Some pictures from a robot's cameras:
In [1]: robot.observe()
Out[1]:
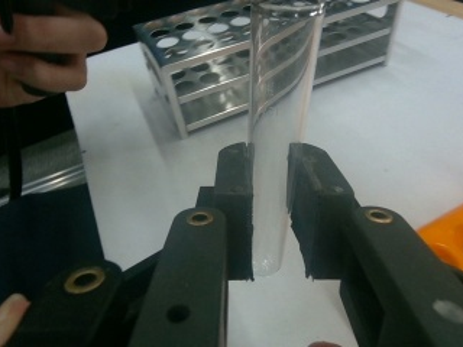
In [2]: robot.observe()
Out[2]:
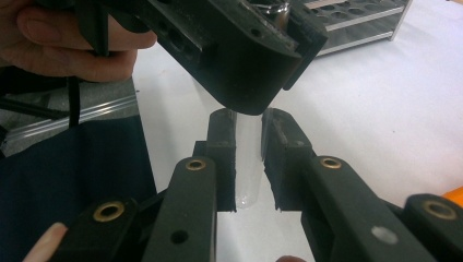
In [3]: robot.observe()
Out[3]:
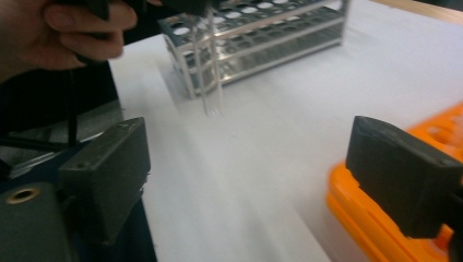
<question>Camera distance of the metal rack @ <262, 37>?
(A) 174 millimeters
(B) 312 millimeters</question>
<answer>(B) 312 millimeters</answer>
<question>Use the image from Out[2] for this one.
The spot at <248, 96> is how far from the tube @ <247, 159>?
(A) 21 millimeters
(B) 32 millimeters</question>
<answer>(B) 32 millimeters</answer>
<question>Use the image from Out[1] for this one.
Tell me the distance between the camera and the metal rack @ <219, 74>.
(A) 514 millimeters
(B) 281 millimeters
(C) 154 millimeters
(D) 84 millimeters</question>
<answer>(B) 281 millimeters</answer>
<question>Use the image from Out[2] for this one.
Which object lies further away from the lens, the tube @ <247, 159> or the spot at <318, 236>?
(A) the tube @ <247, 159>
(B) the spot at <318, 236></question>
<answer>(A) the tube @ <247, 159></answer>
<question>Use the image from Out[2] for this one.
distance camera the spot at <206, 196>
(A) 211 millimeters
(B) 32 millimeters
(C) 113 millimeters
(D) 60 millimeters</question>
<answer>(D) 60 millimeters</answer>
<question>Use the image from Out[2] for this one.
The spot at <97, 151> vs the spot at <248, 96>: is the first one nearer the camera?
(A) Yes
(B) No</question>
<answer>(B) No</answer>
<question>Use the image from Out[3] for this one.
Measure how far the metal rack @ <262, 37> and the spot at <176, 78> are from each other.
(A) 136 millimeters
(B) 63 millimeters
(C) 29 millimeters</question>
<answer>(A) 136 millimeters</answer>
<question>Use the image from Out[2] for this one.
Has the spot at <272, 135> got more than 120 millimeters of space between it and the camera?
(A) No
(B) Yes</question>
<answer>(A) No</answer>
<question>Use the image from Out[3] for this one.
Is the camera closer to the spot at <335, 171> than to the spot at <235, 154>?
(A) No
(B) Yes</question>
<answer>(B) Yes</answer>
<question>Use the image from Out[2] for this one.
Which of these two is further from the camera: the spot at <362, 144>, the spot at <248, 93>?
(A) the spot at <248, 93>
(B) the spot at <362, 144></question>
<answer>(B) the spot at <362, 144></answer>
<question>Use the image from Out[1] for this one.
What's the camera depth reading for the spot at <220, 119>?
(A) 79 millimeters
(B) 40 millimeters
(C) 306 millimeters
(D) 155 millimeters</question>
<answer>(C) 306 millimeters</answer>
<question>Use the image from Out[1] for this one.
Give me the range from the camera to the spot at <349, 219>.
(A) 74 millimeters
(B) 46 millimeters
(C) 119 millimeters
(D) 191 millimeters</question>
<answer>(A) 74 millimeters</answer>
